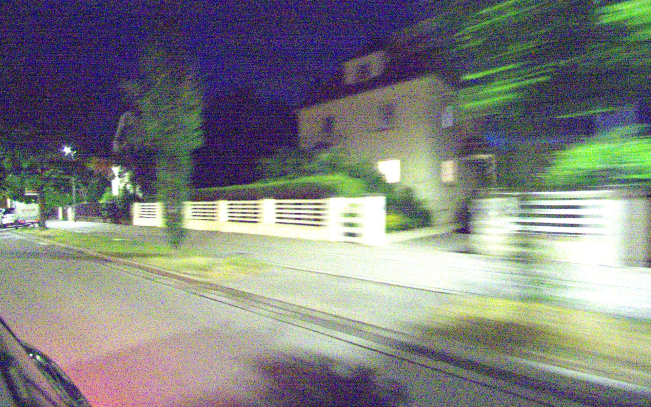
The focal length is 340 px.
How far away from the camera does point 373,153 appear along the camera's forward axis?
18.3 m

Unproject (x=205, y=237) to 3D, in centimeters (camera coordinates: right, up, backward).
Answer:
(-463, -137, -1363)

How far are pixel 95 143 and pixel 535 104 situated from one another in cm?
2465

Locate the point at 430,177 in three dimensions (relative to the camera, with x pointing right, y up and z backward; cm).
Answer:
(528, 116, -1630)

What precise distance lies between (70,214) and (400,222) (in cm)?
3234

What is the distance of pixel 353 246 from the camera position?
9.87 meters

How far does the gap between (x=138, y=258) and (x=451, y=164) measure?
15.7m

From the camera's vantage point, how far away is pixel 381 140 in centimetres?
1790

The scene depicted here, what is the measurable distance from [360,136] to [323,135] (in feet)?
6.70

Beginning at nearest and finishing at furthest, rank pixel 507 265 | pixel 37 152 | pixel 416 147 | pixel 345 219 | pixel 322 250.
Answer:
pixel 507 265
pixel 322 250
pixel 345 219
pixel 416 147
pixel 37 152

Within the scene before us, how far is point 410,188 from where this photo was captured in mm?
16653

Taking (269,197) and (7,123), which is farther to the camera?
(7,123)

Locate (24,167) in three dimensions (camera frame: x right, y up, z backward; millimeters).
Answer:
(-15739, 1830, -18005)

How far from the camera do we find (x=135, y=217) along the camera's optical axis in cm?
2141

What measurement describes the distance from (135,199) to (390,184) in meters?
17.8

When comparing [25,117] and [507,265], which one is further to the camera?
[25,117]

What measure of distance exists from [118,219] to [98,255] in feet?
49.4

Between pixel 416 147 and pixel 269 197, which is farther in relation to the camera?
pixel 416 147

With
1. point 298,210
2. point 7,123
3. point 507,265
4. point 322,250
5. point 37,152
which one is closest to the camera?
point 507,265

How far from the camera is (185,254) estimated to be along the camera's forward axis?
9.39 meters

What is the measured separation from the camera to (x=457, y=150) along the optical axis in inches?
748

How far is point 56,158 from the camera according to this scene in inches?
740

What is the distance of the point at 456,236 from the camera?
12.3 metres
